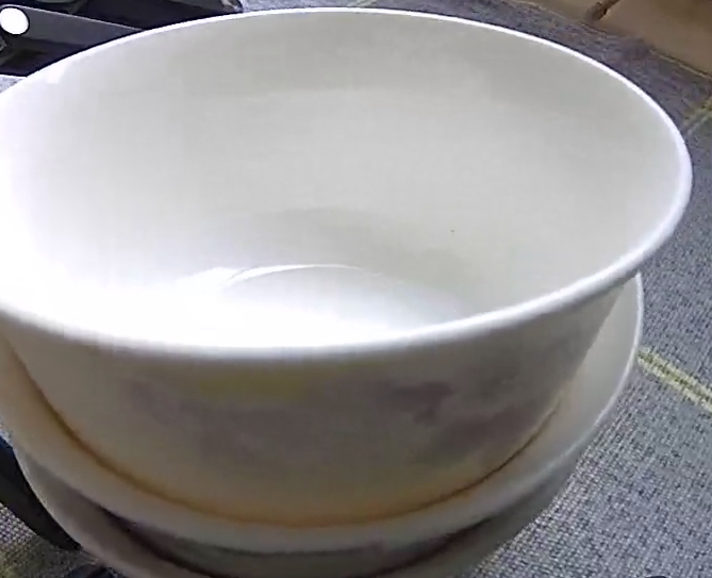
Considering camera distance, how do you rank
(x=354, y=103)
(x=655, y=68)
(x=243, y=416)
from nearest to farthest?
(x=243, y=416), (x=354, y=103), (x=655, y=68)

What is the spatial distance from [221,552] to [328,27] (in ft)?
0.33

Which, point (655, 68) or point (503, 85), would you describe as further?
point (655, 68)

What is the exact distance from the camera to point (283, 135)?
15.1 centimetres

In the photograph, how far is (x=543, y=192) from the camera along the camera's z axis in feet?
0.43

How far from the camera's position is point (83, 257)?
0.426 ft

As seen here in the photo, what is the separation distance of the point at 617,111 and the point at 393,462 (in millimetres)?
69

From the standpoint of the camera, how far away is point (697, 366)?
204 millimetres

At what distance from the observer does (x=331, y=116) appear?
15.1 centimetres

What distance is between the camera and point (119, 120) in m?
0.14

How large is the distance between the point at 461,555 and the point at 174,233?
77 mm

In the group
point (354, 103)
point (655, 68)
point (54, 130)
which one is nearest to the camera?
point (54, 130)

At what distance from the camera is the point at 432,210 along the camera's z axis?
14.8 centimetres

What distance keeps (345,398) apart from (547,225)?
7.1 centimetres

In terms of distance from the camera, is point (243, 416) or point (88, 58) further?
point (88, 58)

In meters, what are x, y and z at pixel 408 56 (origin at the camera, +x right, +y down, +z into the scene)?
(0.010, -0.044, 0.146)

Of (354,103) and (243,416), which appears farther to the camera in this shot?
(354,103)

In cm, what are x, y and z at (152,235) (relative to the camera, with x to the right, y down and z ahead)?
(-3.7, -1.0, 14.1)

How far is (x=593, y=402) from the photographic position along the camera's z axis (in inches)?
4.11

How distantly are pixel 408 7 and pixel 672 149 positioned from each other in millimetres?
265

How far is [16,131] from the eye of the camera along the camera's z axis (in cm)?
12.2

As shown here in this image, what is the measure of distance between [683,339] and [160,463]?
169 millimetres

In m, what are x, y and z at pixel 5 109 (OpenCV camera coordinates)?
(-0.058, -0.032, 0.122)
